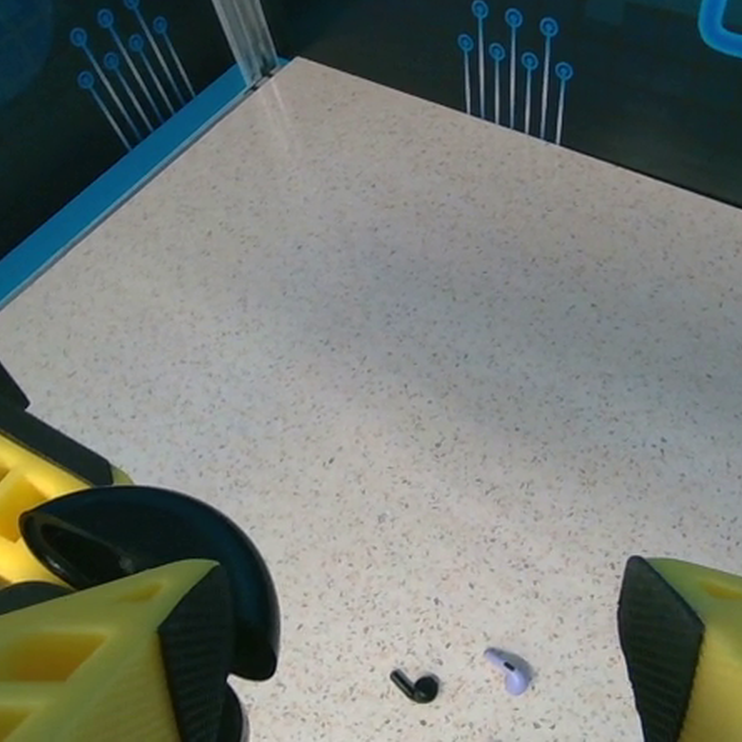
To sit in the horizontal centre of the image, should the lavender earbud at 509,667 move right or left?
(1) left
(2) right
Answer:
(1) left
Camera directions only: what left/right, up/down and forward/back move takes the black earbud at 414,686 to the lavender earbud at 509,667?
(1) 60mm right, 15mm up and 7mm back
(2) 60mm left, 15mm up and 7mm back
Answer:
(1) 60mm right, 15mm up and 7mm back
